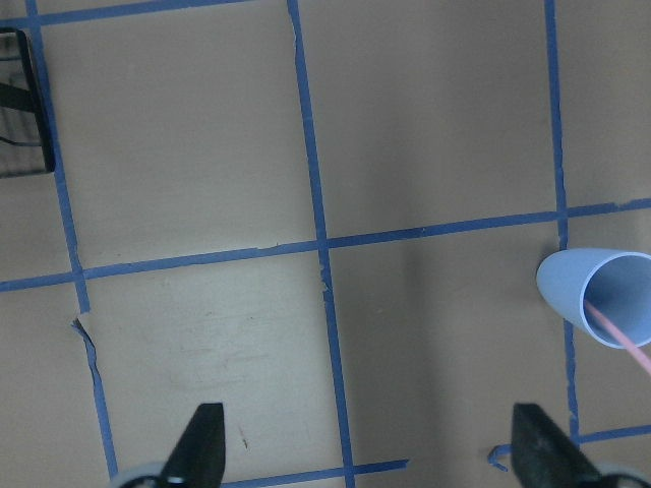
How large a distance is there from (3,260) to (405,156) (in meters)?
0.40

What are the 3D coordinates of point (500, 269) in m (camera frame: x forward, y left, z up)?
(0.474, -0.173, -0.024)

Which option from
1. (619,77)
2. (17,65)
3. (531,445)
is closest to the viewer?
(531,445)

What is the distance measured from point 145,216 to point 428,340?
30.5 cm

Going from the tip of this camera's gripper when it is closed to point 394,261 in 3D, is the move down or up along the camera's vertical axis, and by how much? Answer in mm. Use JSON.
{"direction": "up", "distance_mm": 42}

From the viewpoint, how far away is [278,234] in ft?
1.52

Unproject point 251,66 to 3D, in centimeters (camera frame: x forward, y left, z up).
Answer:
(44.4, 7.2, 16.9)

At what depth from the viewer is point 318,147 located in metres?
0.46

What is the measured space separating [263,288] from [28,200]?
0.784ft

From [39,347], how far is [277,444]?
0.842 feet

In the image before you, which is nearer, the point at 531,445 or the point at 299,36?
the point at 531,445

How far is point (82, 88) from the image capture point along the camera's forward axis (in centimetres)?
44.1

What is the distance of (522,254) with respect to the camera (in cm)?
47.3

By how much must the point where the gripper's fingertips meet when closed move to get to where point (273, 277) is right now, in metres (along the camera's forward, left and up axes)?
(0.306, 0.067, 0.027)

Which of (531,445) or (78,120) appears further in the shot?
(78,120)

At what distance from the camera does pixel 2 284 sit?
1.503 ft

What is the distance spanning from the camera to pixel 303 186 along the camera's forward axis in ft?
1.50

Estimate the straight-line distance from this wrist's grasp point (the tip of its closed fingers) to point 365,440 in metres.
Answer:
0.36

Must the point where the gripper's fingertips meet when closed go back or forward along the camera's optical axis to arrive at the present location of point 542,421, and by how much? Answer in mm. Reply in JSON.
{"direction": "back", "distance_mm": 29}

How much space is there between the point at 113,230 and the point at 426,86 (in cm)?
33.2

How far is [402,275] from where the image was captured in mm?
470

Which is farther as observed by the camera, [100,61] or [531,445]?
[100,61]

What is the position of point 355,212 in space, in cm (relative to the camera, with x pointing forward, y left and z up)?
(46.2, -2.7, 3.2)

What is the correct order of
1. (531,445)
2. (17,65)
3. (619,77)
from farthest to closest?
1. (619,77)
2. (17,65)
3. (531,445)

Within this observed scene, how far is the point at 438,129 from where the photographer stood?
45.6 cm

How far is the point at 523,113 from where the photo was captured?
45.7 cm

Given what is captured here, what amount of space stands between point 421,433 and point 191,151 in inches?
14.41
